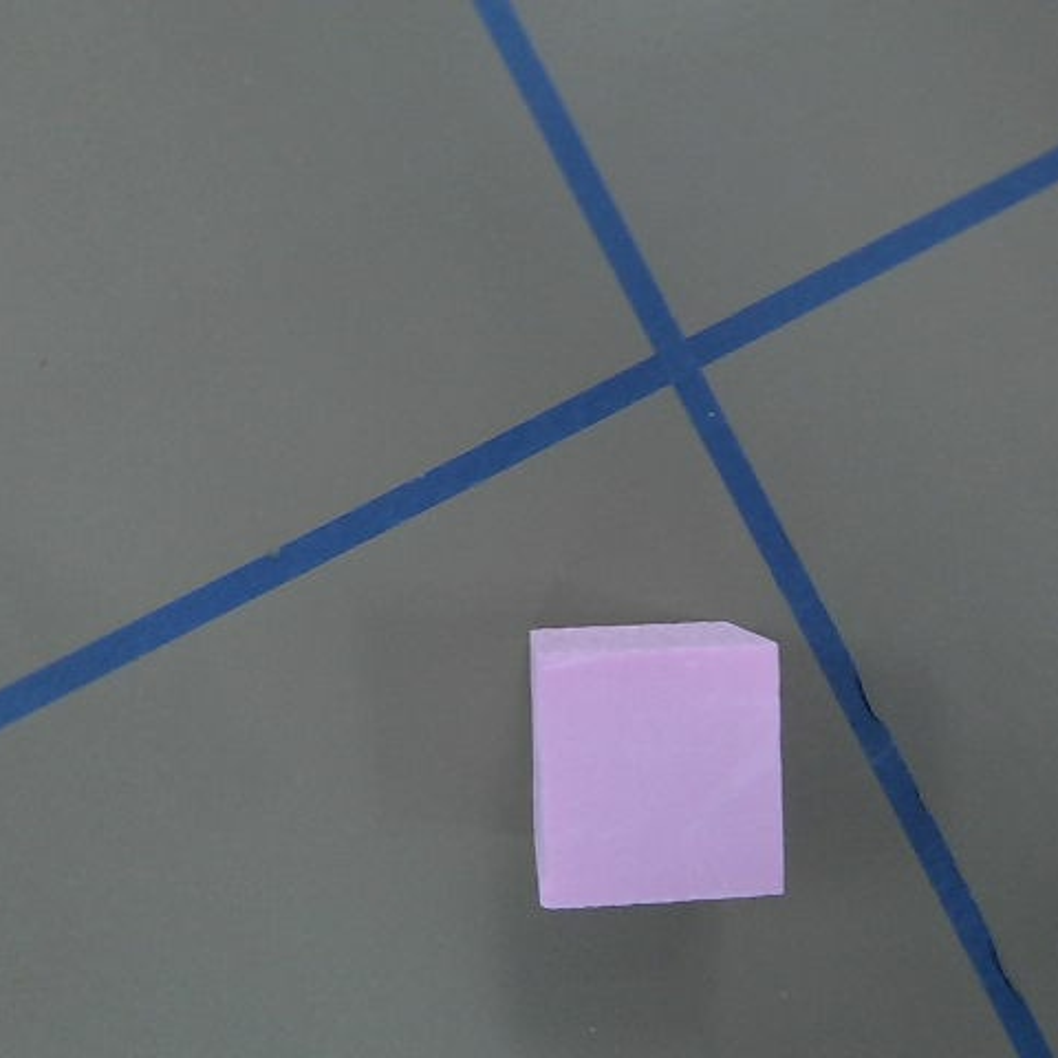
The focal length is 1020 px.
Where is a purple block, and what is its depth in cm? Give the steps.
Position in the image: (655, 717)
Endpoints: (535, 769), (780, 759)
Apparent span = sqrt((780 - 535)^2 + (769 - 759)^2) = 245 px
True span ≈ 5.6 cm
Distance = focal length * true span / apparent span = 1020 * 5.6 / 245 = 23.3 cm
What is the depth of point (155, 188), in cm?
29.5
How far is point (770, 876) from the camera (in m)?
0.236
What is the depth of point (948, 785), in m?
0.318
